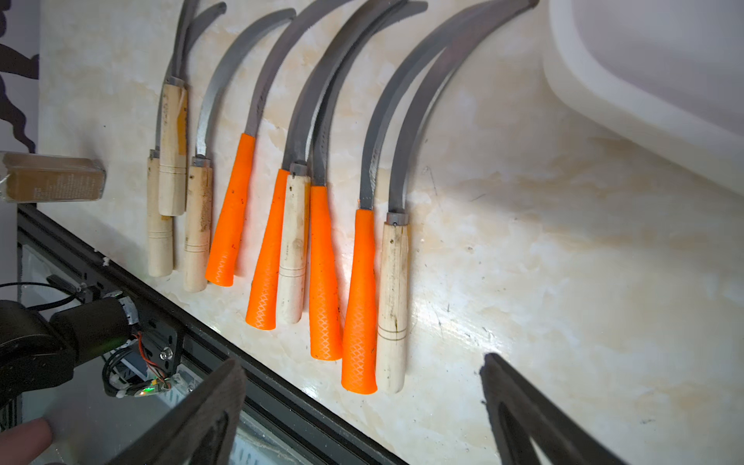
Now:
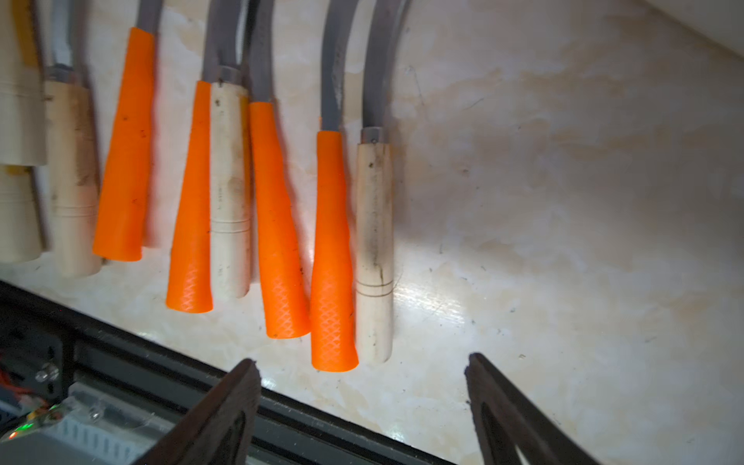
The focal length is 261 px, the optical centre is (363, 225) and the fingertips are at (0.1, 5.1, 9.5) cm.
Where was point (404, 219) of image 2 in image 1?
[419, 280]
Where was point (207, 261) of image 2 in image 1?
[275, 294]
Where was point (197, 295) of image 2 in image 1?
[266, 317]
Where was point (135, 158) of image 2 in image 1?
[236, 217]
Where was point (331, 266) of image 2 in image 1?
[359, 310]
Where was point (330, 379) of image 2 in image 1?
[355, 398]
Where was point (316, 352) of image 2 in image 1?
[345, 374]
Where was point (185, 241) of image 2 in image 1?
[262, 277]
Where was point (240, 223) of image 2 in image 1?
[298, 270]
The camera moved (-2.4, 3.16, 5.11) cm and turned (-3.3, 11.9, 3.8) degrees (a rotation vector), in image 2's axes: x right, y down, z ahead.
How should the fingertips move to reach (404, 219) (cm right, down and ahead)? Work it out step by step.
In image 1: (419, 280)
Lens distortion: small, but non-square pixels can throw off triangulation
Depth ≈ 17.0 cm
Right of the camera = (x - centre x) * depth / focal length = (404 - 363) * 17.0 / 261 = 2.7 cm
Down from the camera = (y - centre y) * depth / focal length = (219 - 225) * 17.0 / 261 = -0.4 cm
From the fingertips = (right, down, depth) - fingertips = (2.7, -0.4, 17.0) - (0.1, 5.1, 9.5) = (2.6, -5.5, 7.5) cm
Is that point where the fingertips would close? no
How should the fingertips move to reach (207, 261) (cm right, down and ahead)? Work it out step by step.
In image 1: (275, 294)
Lens distortion: small, but non-square pixels can throw off triangulation
Depth ≈ 18.0 cm
Right of the camera ≈ -10.8 cm
Down from the camera ≈ 2.3 cm
From the fingertips = (right, down, depth) - fingertips = (-10.8, 2.3, 18.0) - (0.1, 5.1, 9.5) = (-10.9, -2.8, 8.5) cm
Is that point where the fingertips would close? no
